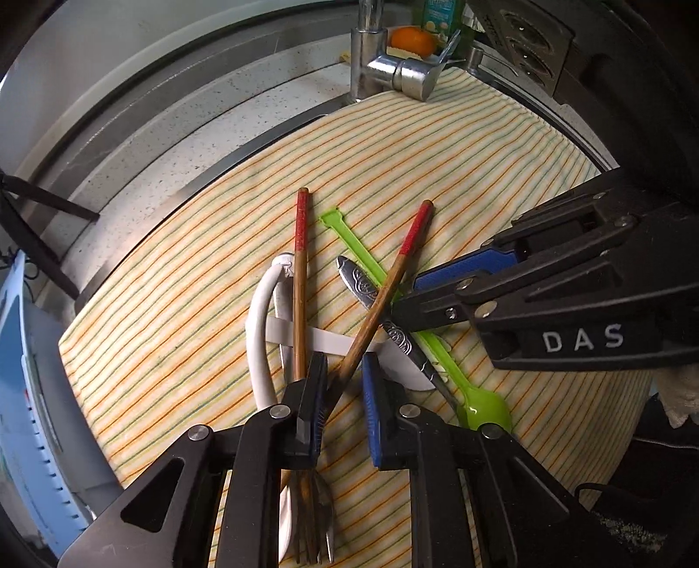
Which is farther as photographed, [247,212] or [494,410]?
[247,212]

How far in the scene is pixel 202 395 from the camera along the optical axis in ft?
0.415

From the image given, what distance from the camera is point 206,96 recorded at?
22.9 cm

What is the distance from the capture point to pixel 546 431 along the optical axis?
4.36 inches

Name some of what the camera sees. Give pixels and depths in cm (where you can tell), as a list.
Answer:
- chrome faucet [393,70]: 19.0 cm
- curved white utensil [258,331]: 12.3 cm
- green plastic spoon [485,406]: 11.6 cm
- patterned metal spoon [358,279]: 14.7 cm
- orange [413,39]
- striped cloth [437,153]: 17.9 cm

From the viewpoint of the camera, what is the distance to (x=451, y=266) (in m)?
0.122

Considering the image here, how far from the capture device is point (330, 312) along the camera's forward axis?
14.2 cm

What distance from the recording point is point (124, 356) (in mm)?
131

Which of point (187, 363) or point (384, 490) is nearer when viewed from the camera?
point (384, 490)

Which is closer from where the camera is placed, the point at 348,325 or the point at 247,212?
the point at 348,325

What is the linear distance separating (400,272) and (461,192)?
8.3 cm

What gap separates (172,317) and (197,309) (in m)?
0.019

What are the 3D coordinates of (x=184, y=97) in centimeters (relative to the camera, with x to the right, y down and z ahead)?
(-18.8, -22.6, 21.1)

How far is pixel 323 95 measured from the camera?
0.270 meters

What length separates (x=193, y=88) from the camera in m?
0.211

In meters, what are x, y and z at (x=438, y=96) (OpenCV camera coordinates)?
(0.096, -0.197, 0.210)

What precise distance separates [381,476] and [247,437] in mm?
85
